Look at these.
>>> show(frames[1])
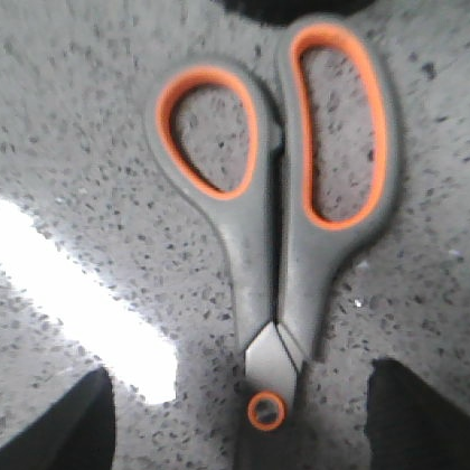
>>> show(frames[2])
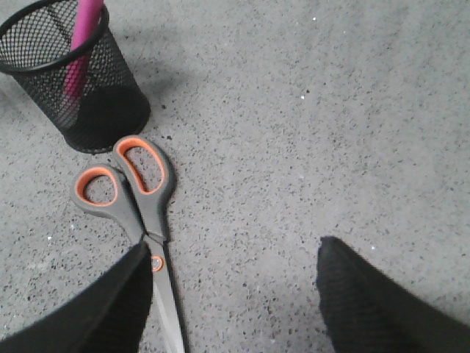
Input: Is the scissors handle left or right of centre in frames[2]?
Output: left
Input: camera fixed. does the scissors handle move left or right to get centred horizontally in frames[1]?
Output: left
